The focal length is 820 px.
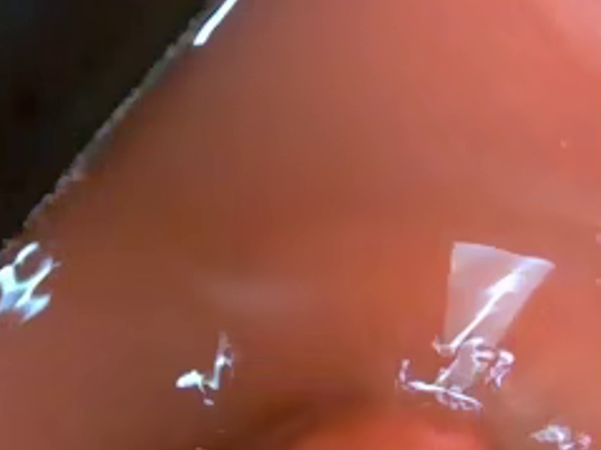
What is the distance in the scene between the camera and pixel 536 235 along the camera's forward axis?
0.299 feet

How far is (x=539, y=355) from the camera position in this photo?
0.298 feet

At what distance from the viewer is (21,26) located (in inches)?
2.81

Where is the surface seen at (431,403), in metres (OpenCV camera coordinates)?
(0.015, 0.020, 0.091)

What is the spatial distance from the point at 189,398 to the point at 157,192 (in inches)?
0.89

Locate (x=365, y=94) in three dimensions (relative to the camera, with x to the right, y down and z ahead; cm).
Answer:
(0.7, -1.4, 9.2)

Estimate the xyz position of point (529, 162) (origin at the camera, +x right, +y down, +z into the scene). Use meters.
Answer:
(0.026, -0.007, 0.091)

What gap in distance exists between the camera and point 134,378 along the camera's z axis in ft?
0.296

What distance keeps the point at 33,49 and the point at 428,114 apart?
41 millimetres

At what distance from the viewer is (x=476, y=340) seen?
9.1cm

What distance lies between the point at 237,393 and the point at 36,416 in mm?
21

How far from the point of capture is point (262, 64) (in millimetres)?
91

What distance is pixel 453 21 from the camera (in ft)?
0.302

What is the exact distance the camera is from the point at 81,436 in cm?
8.9

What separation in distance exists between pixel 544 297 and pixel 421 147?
22mm

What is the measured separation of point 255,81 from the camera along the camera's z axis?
9.1 centimetres

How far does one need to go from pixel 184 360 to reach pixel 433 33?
0.045 meters

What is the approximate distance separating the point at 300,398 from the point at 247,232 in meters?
0.019
